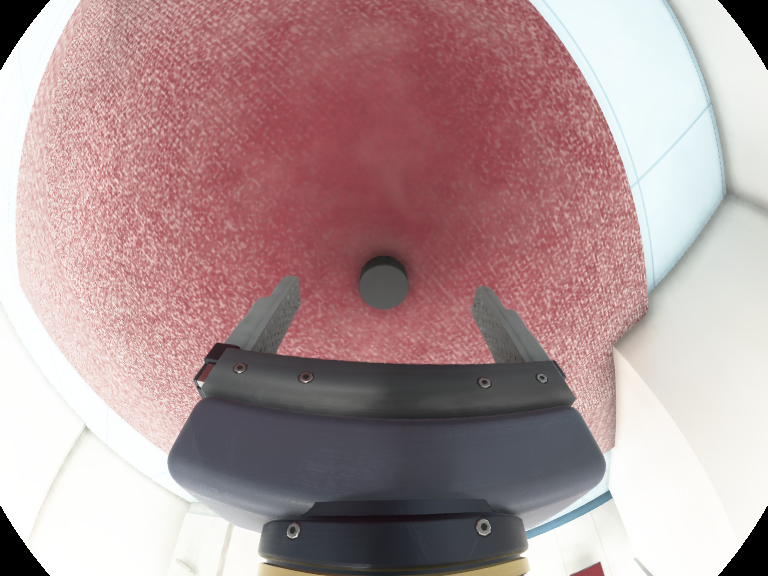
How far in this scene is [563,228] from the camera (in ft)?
0.645

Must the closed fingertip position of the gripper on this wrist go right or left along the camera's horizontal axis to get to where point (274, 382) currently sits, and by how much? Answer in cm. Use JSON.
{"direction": "left", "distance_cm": 3.2}

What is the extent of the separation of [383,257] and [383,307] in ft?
0.128

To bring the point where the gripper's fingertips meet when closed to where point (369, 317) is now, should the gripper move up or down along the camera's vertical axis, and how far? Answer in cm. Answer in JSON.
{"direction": "down", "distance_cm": 2.2}

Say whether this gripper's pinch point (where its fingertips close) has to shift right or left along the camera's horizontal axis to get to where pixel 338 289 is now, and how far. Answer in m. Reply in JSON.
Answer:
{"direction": "left", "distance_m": 0.041}

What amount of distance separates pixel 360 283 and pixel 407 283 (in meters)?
0.035

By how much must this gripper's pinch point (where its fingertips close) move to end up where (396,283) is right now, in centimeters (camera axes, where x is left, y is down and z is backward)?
(-0.7, -0.8, -3.4)

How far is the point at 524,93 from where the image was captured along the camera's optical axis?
0.146 meters

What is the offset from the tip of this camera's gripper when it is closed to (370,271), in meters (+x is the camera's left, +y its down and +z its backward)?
(0.012, -0.016, -0.029)

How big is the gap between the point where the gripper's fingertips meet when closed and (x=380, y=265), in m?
0.035

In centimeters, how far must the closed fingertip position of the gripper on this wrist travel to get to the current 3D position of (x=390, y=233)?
5.9

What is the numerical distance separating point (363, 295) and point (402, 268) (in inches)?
1.42

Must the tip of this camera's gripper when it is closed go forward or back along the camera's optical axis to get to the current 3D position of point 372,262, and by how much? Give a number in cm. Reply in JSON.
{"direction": "forward", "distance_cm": 3.6}

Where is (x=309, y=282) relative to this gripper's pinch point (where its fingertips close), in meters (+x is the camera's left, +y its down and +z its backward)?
(0.065, -0.009, -0.055)

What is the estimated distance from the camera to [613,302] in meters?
0.234

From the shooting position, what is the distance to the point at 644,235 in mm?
218

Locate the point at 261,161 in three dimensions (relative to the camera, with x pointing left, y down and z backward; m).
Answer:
(0.093, -0.096, -0.172)

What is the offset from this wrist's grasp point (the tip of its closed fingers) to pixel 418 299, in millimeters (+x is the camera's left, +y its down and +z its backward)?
(-27, 6, -64)

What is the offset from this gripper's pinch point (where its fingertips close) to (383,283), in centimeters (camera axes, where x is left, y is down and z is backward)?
(0.3, -0.8, -3.4)

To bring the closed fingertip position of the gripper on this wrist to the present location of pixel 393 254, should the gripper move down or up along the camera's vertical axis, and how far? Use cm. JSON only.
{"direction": "up", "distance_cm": 3.1}
